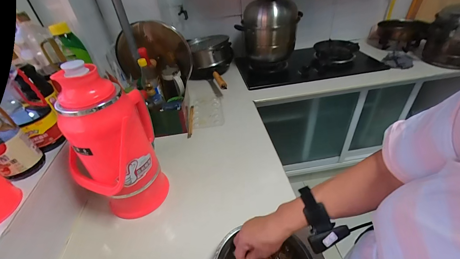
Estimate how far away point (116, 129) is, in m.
0.443
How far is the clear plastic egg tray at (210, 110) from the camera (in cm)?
94.5
